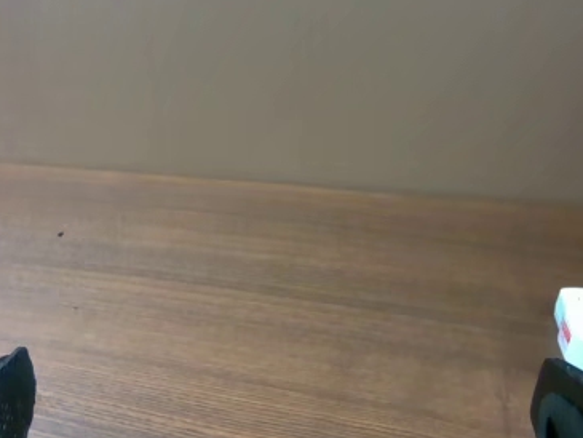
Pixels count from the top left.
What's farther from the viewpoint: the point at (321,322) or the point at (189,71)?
For the point at (321,322) versus the point at (189,71), the deeper object is the point at (189,71).

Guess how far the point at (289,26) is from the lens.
The point at (289,26) sits 22.2 in from the camera.

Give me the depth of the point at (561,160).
From where the picture was taken, the point at (561,160) is about 22.4 in away.

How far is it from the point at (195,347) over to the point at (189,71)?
The point at (189,71) lies at a distance from the point at (195,347) of about 14.1 in.

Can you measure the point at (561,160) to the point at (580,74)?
Going straight from the point at (561,160) to the point at (580,74) covers 3.7 in.

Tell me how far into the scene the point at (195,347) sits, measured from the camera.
The camera sees the point at (195,347) at a depth of 15.1 in.

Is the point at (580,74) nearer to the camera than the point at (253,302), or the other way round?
Comparing the point at (253,302) and the point at (580,74), the smaller distance from the camera belongs to the point at (253,302).

